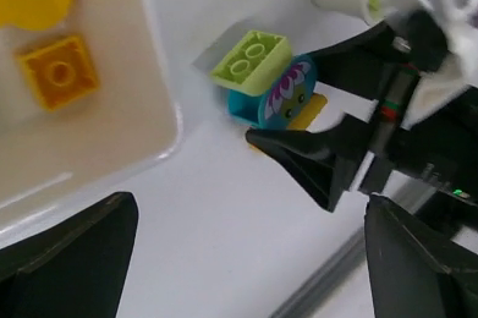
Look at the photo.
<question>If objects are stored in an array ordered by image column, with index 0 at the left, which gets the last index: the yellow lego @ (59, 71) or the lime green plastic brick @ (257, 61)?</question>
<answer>the lime green plastic brick</answer>
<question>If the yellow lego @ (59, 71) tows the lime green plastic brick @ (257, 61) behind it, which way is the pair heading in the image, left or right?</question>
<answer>left</answer>
